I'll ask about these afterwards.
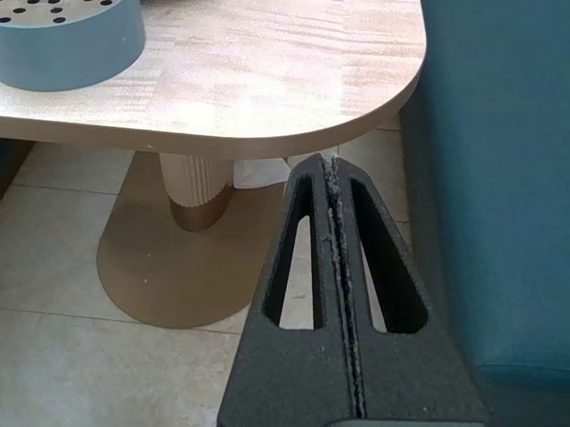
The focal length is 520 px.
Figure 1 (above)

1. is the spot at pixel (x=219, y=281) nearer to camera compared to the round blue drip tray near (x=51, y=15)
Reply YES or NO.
NO
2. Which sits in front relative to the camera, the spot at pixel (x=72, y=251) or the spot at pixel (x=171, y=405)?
the spot at pixel (x=171, y=405)
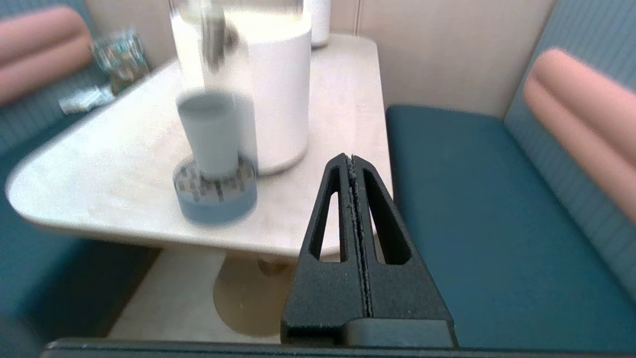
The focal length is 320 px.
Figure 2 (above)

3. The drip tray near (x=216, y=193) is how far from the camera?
455 mm
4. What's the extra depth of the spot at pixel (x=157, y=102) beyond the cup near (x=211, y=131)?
325 mm
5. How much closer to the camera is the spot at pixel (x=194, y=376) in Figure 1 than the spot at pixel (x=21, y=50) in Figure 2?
163 mm
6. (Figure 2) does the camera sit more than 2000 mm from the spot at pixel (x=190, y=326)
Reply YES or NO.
NO
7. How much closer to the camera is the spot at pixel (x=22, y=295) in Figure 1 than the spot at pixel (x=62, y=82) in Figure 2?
276 mm
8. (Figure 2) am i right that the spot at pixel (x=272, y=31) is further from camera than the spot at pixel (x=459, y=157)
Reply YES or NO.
NO
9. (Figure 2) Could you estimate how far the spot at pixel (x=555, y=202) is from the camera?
961 mm
